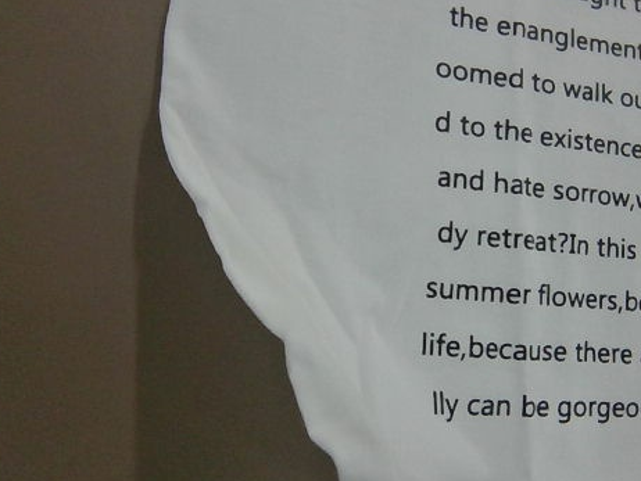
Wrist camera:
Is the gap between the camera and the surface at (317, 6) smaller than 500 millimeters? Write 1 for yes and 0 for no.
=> 1
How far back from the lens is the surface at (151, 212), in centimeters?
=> ~23.3 centimeters
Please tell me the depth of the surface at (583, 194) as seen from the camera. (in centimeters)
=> ~27.2 centimeters
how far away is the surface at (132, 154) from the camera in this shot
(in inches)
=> ~9.2 inches
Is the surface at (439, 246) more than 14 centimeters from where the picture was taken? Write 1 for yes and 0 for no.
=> 1
